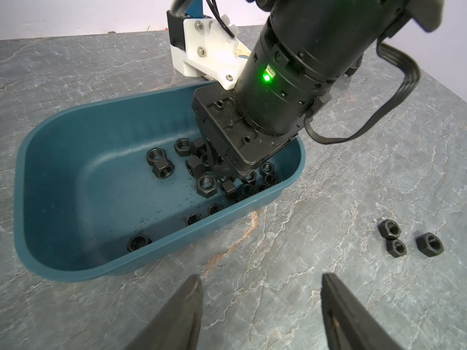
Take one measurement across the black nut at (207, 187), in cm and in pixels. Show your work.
Physical size ≈ 2.8 cm
Edges: (207, 173), (207, 197)
Size in the image = 197 − 173 = 24 px
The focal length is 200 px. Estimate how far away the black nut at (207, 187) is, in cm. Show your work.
Distance = focal length × physical size ÷ size in the image = 200 × 2.8 ÷ 24 = 23.3 cm
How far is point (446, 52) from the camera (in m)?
0.486
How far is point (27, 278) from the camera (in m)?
0.173
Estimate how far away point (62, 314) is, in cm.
16.5
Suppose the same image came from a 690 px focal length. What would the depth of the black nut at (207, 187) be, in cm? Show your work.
Distance = focal length × physical size ÷ size in the image = 690 × 2.8 ÷ 24 = 80.5 cm
